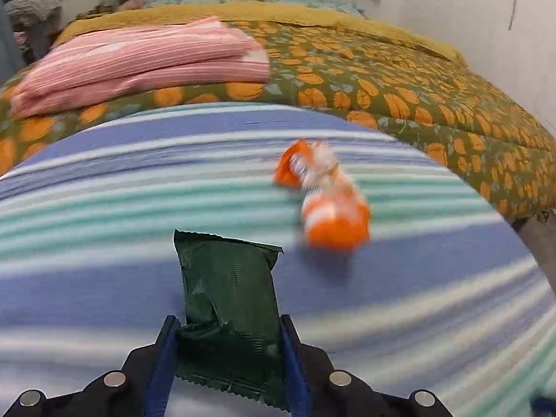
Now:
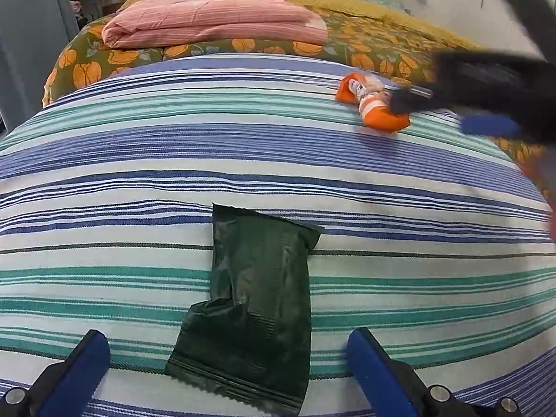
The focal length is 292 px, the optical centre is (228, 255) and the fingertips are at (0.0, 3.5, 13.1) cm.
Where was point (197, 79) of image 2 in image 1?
[105, 170]
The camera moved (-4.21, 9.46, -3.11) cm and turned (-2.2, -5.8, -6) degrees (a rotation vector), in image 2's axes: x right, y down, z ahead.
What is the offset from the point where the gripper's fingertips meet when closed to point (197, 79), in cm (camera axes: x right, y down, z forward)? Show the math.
Same point in image 1: (105, 170)
Lens distortion: too large to triangulate
Depth ≈ 26.9 cm
Right of the camera ≈ -3.3 cm
Down from the camera ≈ -18.8 cm
Offset = (right, down, depth) − fingertips = (-3.3, -18.8, 26.9) − (0.0, 3.5, 13.1) = (-3.3, -22.3, 13.8) cm
Between the fingers? no
